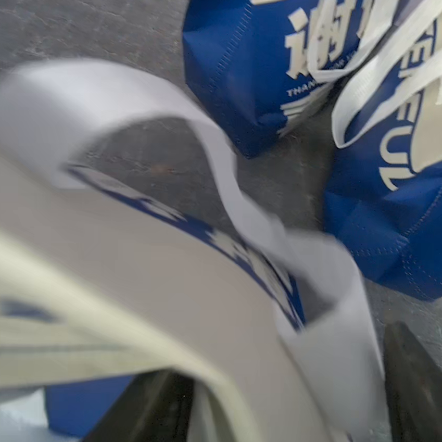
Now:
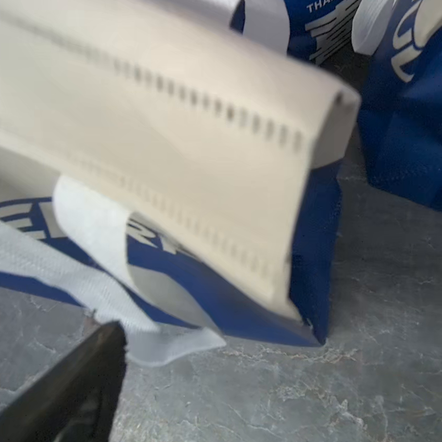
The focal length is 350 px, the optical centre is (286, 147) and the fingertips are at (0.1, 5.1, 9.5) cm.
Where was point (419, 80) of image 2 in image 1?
[400, 190]
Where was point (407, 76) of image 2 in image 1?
[394, 187]
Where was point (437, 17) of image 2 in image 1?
[437, 158]
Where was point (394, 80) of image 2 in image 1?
[379, 185]
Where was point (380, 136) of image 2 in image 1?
[343, 216]
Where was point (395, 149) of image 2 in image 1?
[356, 230]
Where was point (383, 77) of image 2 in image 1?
[364, 177]
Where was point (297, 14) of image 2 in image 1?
[276, 96]
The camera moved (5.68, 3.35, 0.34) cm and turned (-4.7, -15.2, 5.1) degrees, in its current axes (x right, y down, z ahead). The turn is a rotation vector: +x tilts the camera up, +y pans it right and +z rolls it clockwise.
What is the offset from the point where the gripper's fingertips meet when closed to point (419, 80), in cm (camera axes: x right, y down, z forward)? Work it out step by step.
Match in image 1: (400, 190)
Lens distortion: small
Without the rotation = (400, 190) rotated by (4.7, 15.2, -5.1) degrees = (517, 149)
Disparity in x = 517 − 419 = 98 px
Pixels from centre = 517 − 286 = 231 px
Depth = (focal length × move right − pixels from centre × move ahead) ÷ disparity = (350 × 5.68 − 231 × 0.34) ÷ 98 = (1988 − 78.54) ÷ 98 = 1909.46 ÷ 98 = 19.5 cm
Right of the camera ≈ 7.4 cm
Down from the camera ≈ -3.4 cm
Offset = (right, down, depth) − fingertips = (7.4, -3.4, 19.5) − (0.1, 5.1, 9.5) = (7.3, -8.5, 10.0) cm
Would closing now pinch that exact spot? no
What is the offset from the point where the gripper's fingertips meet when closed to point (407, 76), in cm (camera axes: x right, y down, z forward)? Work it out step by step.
Match in image 1: (394, 187)
Lens distortion: small
Without the rotation = (394, 187) rotated by (4.7, 15.2, -5.1) degrees = (509, 146)
Disparity in x = 509 − 407 = 102 px
Pixels from centre = 509 − 286 = 223 px
Depth = (focal length × move right − pixels from centre × move ahead) ÷ disparity = (350 × 5.68 − 223 × 0.34) ÷ 102 = (1988 − 75.82) ÷ 102 = 1912.18 ÷ 102 = 18.7 cm
Right of the camera ≈ 6.5 cm
Down from the camera ≈ -3.5 cm
Offset = (right, down, depth) − fingertips = (6.5, -3.5, 18.7) − (0.1, 5.1, 9.5) = (6.4, -8.6, 9.2) cm
Would closing now pinch that exact spot? no
